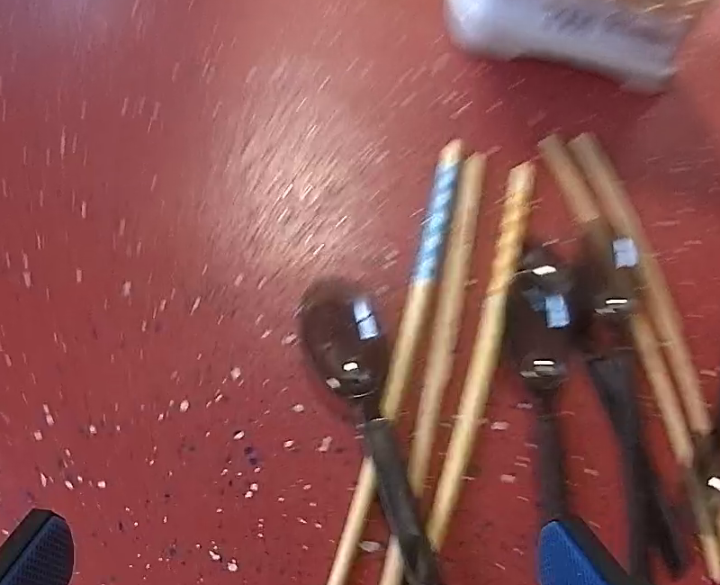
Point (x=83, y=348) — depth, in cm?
about 21.2 cm
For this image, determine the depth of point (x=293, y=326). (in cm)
about 22.5 cm
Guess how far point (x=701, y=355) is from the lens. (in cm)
about 24.0 cm
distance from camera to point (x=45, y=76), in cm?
about 28.3 cm
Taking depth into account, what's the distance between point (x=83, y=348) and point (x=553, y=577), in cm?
about 19.7 cm
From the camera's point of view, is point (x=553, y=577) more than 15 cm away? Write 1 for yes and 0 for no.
0
